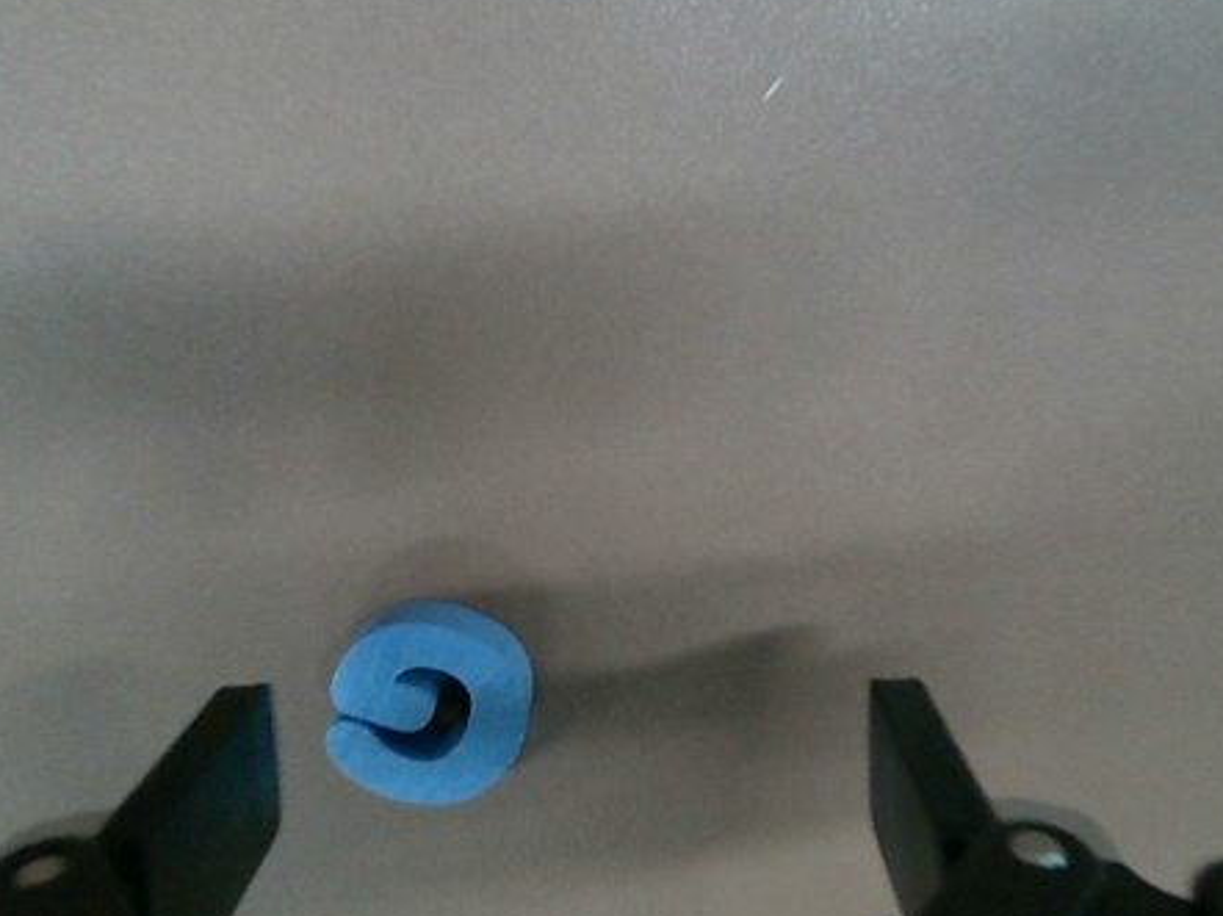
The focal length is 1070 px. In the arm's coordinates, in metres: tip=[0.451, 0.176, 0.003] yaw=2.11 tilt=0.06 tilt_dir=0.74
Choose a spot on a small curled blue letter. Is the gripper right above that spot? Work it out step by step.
Small curled blue letter: pixel (433, 704)
Where the gripper would land: (574, 672)
Gap right in the image: about -0.022 m
Gap up in the image: about -0.001 m
Image right, in the arm's axes = (cos(yaw), sin(yaw)) = (cos(2.11), sin(2.11)) = (-0.513, 0.858)
Image up, in the arm's axes = (-sin(yaw), cos(yaw)) = (-0.858, -0.513)
Move = gap right * image right + gap up * image up = -0.022 * (-0.513, 0.858) + (-0.001) * (-0.858, -0.513) = (0.012, -0.018) m
New position = tip + move = (0.451, 0.176) + (0.012, -0.018) = (0.463, 0.158) m
Distance to move = sqrt(0.012^2 + (-0.018)^2) = 0.022 m
Lined up (within 0.02 m)? 0.022 >= 0.02, so no
